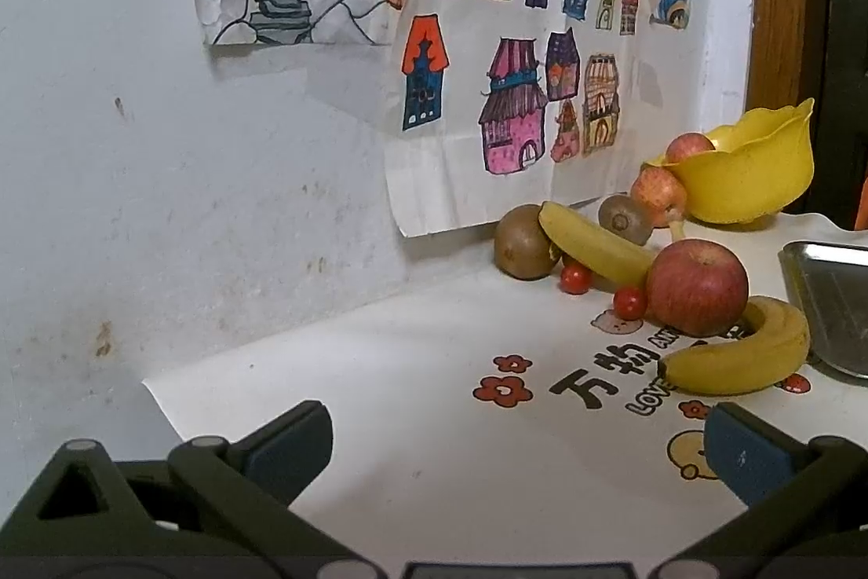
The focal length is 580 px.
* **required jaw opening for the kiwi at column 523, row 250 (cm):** 4.4
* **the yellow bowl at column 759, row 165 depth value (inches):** 22.7
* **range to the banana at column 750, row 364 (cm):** 31.7
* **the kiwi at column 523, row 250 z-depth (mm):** 448
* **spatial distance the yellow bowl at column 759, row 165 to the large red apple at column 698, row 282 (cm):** 27.3
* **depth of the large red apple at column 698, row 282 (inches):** 14.7
